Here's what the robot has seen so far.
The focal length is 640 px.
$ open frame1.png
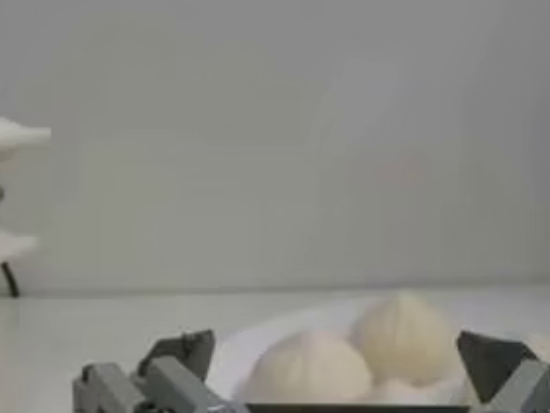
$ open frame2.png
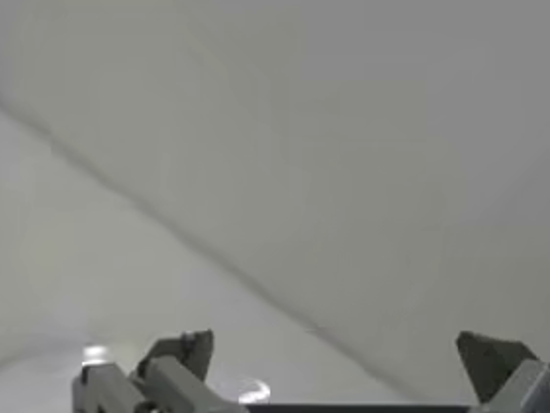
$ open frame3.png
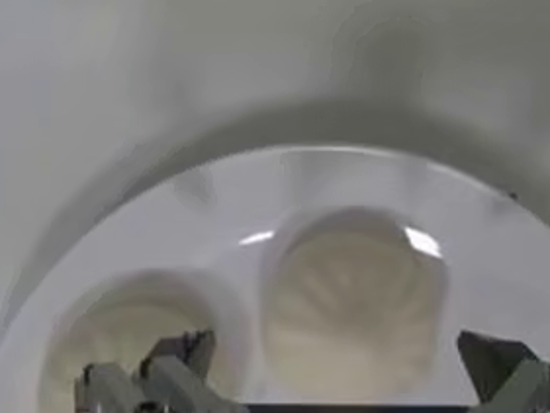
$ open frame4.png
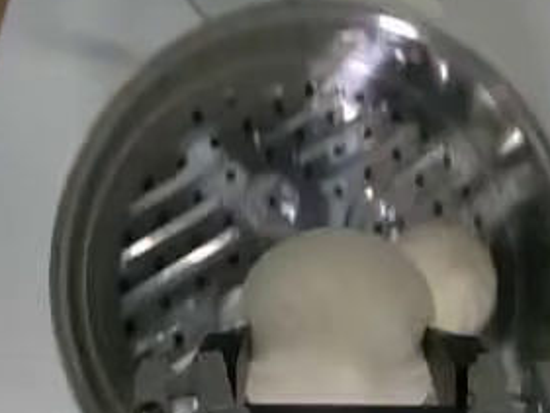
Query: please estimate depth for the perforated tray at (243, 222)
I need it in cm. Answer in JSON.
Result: {"answer_cm": 41.3}
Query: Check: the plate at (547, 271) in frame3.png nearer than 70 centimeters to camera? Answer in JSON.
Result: {"answer": true}
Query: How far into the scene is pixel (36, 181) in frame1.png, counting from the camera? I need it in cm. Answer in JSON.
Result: {"answer_cm": 63.6}
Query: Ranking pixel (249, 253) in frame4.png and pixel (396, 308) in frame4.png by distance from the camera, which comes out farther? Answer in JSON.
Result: {"answer": "pixel (249, 253) in frame4.png"}
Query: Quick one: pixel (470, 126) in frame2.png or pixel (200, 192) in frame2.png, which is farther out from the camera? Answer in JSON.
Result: {"answer": "pixel (200, 192) in frame2.png"}
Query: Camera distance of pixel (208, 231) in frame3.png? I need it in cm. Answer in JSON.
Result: {"answer_cm": 29.4}
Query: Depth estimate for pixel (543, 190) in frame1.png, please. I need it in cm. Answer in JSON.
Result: {"answer_cm": 64.7}
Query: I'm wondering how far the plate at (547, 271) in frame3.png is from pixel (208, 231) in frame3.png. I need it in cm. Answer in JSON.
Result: {"answer_cm": 16.1}
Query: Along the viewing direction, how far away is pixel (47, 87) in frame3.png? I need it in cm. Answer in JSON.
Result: {"answer_cm": 30.4}
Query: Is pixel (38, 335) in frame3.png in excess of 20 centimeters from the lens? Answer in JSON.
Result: {"answer": true}
